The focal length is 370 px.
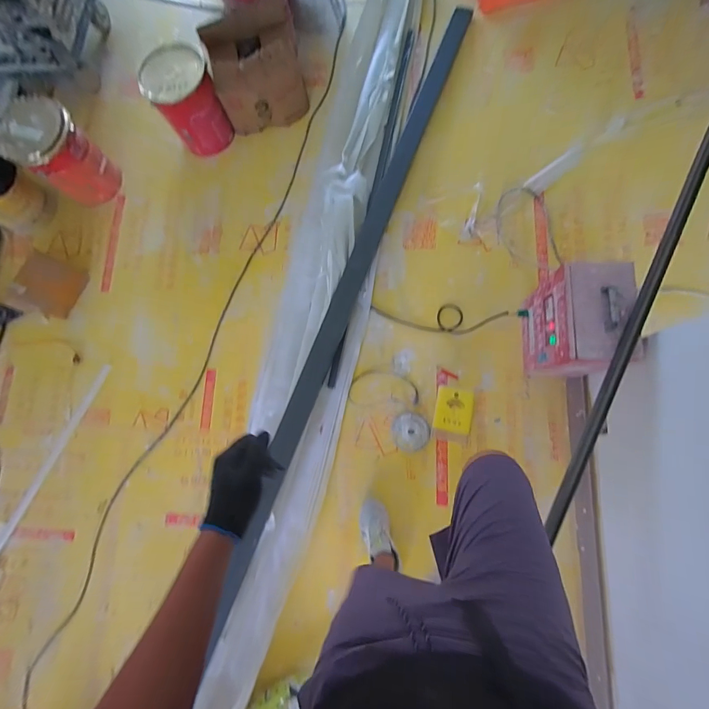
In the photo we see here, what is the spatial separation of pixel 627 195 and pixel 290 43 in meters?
1.539

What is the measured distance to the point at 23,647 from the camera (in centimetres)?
140.6

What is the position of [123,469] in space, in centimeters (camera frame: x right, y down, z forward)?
(-95.8, 47.7, 152.0)

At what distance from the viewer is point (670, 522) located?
34.64 inches

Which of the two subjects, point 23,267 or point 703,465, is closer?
point 703,465

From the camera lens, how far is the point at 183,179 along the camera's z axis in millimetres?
1670

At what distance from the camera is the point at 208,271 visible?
1.639 m

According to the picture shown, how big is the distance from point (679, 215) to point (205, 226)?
5.604 ft

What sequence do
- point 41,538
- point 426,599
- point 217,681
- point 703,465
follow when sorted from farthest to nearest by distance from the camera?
1. point 41,538
2. point 217,681
3. point 703,465
4. point 426,599

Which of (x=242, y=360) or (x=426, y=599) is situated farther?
(x=242, y=360)

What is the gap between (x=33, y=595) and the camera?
4.737ft

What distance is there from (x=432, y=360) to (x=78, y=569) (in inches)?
64.39

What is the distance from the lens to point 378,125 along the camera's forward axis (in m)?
1.591

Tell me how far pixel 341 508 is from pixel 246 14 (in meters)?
1.947

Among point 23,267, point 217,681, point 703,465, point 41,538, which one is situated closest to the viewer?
point 703,465

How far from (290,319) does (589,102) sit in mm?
1546

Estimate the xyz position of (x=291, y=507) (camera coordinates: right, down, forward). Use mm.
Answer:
(-237, 577, 1387)

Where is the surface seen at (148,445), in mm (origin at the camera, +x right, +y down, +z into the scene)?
(-870, 383, 1547)

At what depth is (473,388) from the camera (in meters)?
1.431

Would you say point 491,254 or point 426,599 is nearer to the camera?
point 426,599

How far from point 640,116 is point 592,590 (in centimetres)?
179.4

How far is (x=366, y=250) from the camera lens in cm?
152.0

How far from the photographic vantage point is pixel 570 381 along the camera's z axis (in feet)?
4.571
